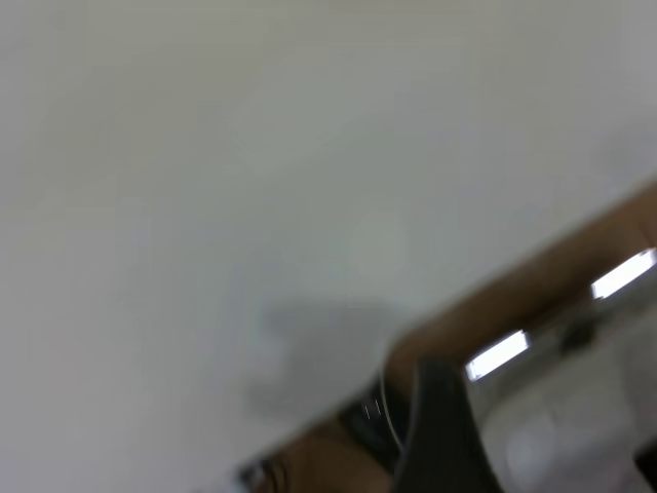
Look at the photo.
Input: How distant is the point at [56, 91] from the point at [340, 124]? In millimetres, please.
Output: Roughly 241 mm.
Input: How distant is the point at [175, 21] from the point at [390, 180]? In millimetres, please.
Output: Roughly 228 mm.
Input: How distant is the point at [180, 333] from the point at [544, 111]? In millimetres, please.
Output: Roughly 357 mm.
Input: So how far away from us is the point at [390, 180] in this picture? In millimetres, please.
Output: Roughly 529 mm.
Input: Compute the depth of the point at [175, 21] in camera coordinates. In millimetres, please.
Output: Roughly 538 mm.
Input: From the camera, how far is the point at [340, 124]? In millimetres, please.
Output: Roughly 532 mm.
Input: Estimate the distance from the camera to the point at [56, 91]. In millimetres, please.
Output: Roughly 537 mm.
